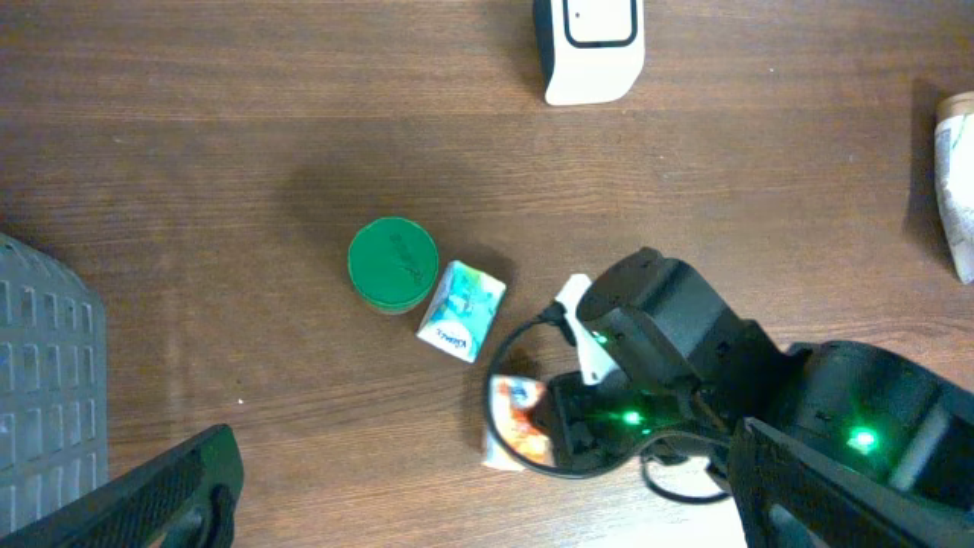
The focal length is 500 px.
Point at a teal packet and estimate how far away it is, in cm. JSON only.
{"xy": [467, 296], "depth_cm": 42.1}
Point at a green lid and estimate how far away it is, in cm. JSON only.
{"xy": [393, 258], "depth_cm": 36.3}
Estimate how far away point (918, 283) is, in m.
0.563
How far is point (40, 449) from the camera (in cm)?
27.5
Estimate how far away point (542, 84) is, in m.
0.503
